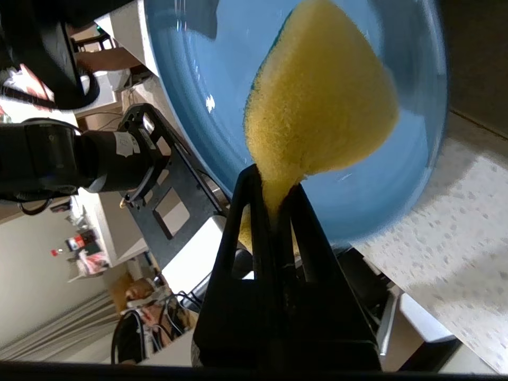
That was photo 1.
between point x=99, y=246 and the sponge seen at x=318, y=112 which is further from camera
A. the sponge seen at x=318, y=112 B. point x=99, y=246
B. point x=99, y=246

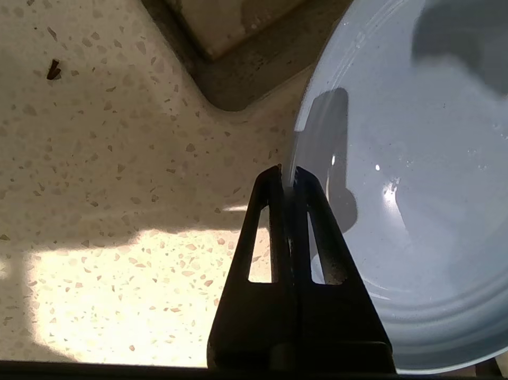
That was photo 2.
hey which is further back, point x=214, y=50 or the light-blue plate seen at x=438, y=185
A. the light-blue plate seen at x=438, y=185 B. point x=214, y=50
B. point x=214, y=50

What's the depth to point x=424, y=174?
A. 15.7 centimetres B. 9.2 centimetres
A. 15.7 centimetres

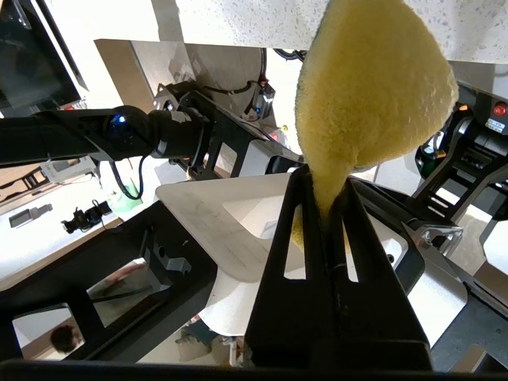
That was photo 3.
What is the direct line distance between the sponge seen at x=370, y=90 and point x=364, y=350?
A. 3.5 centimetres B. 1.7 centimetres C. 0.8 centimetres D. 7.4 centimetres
D. 7.4 centimetres

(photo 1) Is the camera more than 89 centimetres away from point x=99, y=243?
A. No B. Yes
B. Yes

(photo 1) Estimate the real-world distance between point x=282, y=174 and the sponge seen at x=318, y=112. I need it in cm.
2.1 centimetres.

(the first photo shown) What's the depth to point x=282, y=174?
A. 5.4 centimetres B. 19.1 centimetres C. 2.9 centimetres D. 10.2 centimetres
D. 10.2 centimetres

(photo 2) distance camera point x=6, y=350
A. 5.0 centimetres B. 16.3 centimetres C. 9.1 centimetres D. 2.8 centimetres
B. 16.3 centimetres

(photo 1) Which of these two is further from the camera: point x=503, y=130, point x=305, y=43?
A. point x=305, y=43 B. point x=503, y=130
B. point x=503, y=130

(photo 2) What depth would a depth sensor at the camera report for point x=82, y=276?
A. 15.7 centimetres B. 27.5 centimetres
A. 15.7 centimetres

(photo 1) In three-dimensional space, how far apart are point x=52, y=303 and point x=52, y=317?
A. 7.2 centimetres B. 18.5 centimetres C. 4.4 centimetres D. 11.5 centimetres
B. 18.5 centimetres

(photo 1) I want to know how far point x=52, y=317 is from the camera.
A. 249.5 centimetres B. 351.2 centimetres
B. 351.2 centimetres

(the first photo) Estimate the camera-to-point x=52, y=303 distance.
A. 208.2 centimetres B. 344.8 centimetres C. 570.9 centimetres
B. 344.8 centimetres

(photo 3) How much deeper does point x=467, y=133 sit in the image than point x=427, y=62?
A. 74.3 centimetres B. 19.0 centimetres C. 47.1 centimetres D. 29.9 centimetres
A. 74.3 centimetres

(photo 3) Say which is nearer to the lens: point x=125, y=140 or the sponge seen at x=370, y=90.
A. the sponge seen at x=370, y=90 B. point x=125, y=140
A. the sponge seen at x=370, y=90

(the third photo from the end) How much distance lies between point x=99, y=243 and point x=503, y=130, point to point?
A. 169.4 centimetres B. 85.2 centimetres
A. 169.4 centimetres

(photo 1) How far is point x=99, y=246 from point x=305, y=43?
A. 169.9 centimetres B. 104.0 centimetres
A. 169.9 centimetres

